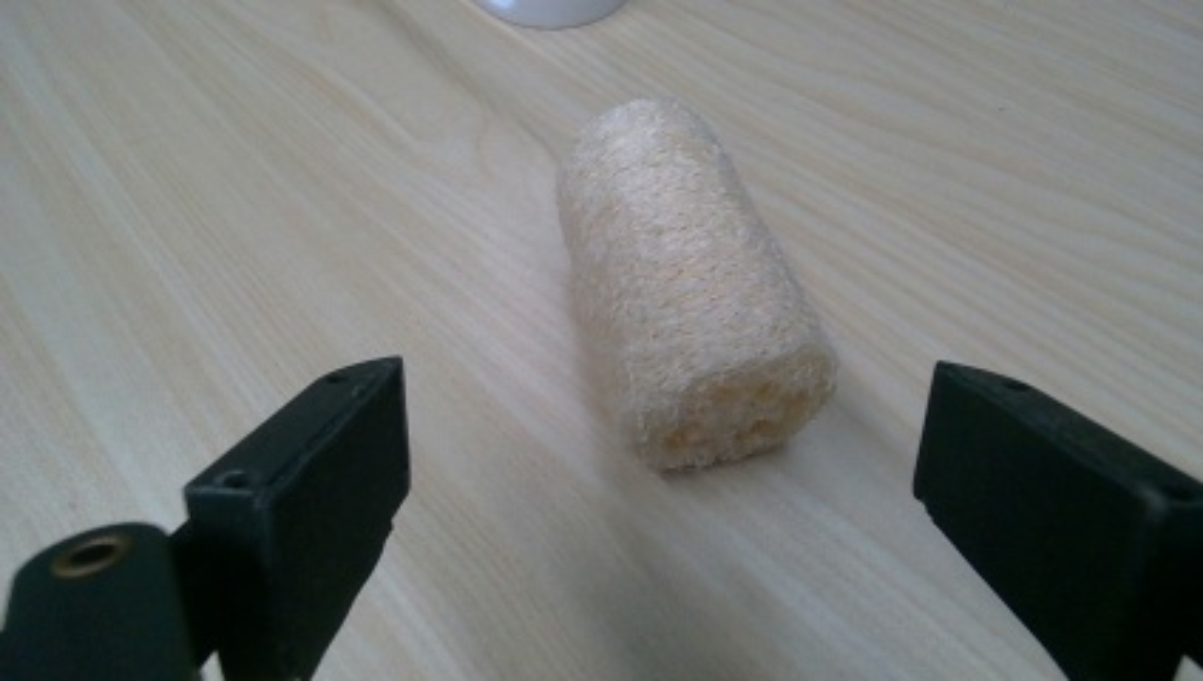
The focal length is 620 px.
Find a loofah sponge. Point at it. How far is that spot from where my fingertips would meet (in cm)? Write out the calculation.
Where the fingertips would meet: at (648, 387), depth ≈ 11.2 cm
Loofah sponge: at (705, 333), depth ≈ 11.7 cm
Ahead = object depth - fingertip depth = 11.7 - 11.2 = 0.5 cm
Right of the fingertips ≈ 1.1 cm
Down from the fingertips ≈ -1.0 cm
Straight-line distance = √(ahead² + right² + down²) = √(0.5² + 1.1² + (-1.0)²) = 1.6 cm
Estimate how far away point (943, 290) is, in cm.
18.2
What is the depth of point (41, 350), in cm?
17.0
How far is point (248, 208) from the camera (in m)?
0.196
